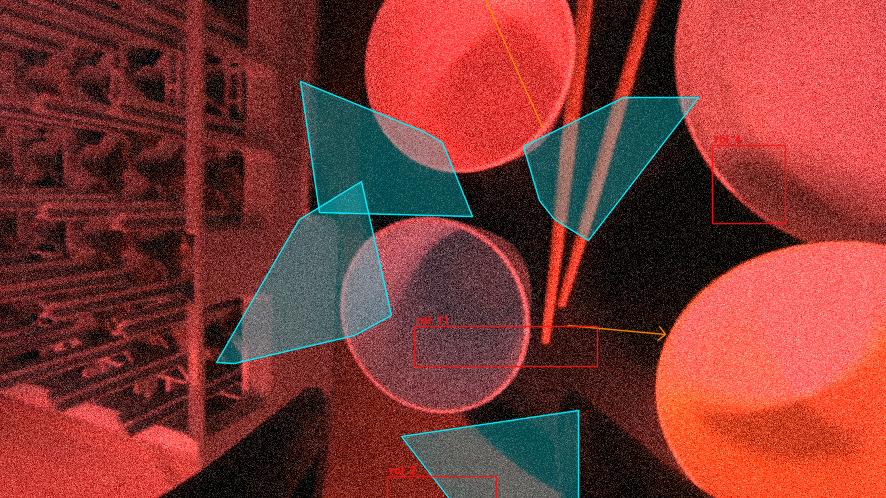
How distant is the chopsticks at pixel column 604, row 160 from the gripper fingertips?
169 mm

